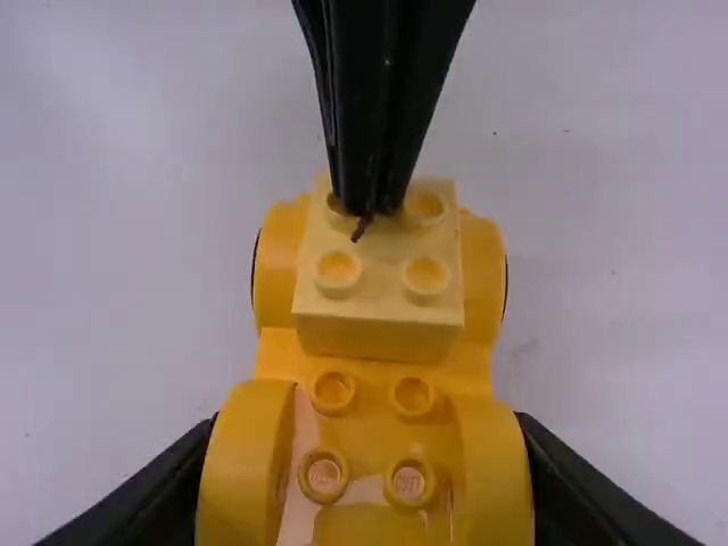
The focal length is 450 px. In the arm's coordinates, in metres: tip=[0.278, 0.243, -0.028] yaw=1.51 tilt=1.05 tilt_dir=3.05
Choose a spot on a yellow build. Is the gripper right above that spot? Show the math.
Yellow build: at (278, 274)
Spot straight below the gripper: (368, 441)
Offset right in the image ≈ -0.020 m
Offset up in the image ≈ 0.029 m
Image right, in the arm's axes = (cos(yaw), sin(yaw)) = (cos(1.51), sin(1.51)) = (0.061, 0.998)
Image up, in the arm's axes = (-sin(yaw), cos(yaw)) = (-0.998, 0.061)
Move = offset right × image right + offset up × image up = -0.020 × (0.061, 0.998) + 0.029 × (-0.998, 0.061) = (-0.030, -0.018) m
Goal = tip + move = (0.278, 0.243) + (-0.030, -0.018) = (0.248, 0.225) m
Distance to move = √((-0.030)² + (-0.018)²) = 0.035 m
Lined up (within 0.02 m)? 0.035 ≥ 0.02, so no
